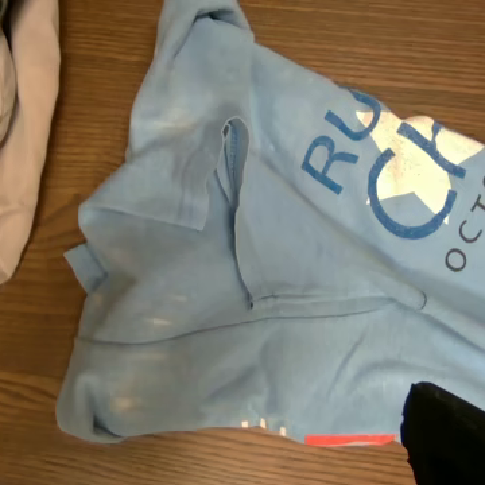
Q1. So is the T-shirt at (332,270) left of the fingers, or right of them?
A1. Right.

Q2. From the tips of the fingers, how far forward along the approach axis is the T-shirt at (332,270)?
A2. 17.4 centimeters.

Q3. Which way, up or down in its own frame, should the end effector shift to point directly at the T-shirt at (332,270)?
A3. Down.

